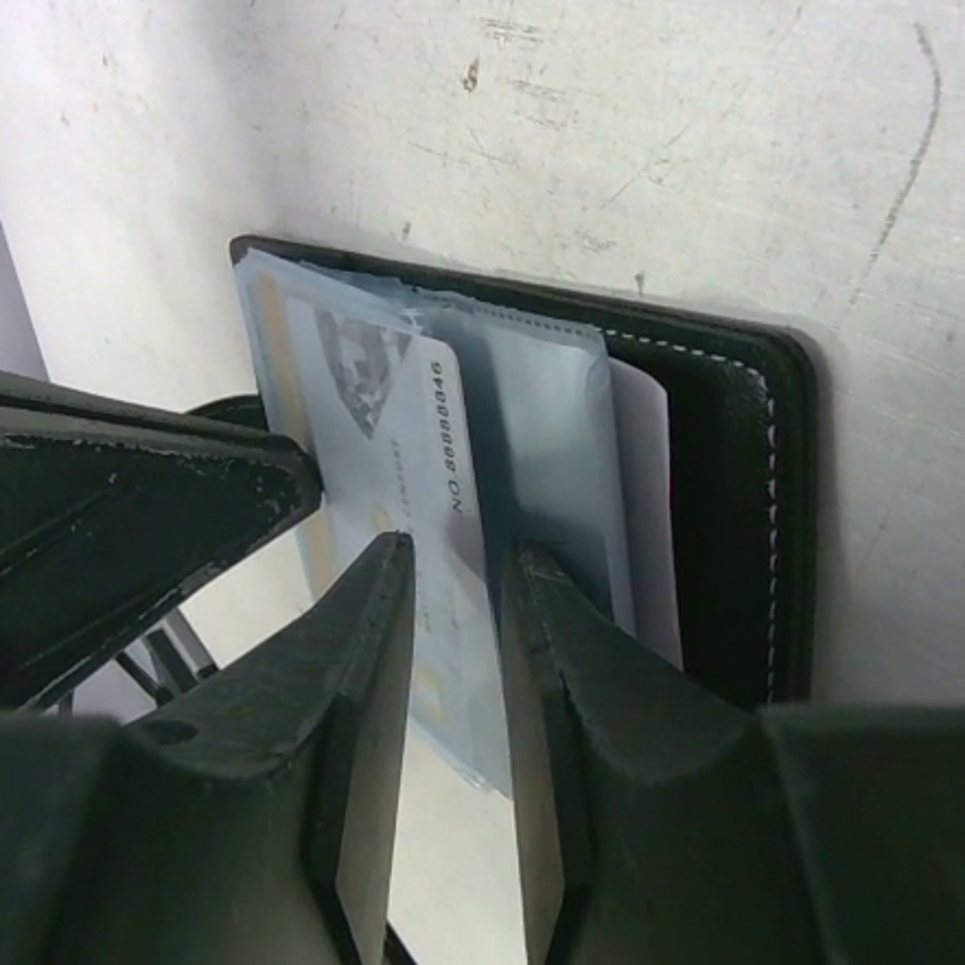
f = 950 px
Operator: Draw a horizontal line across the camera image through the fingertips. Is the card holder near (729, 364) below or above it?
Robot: Above.
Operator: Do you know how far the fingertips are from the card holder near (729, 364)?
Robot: About 2.5in.
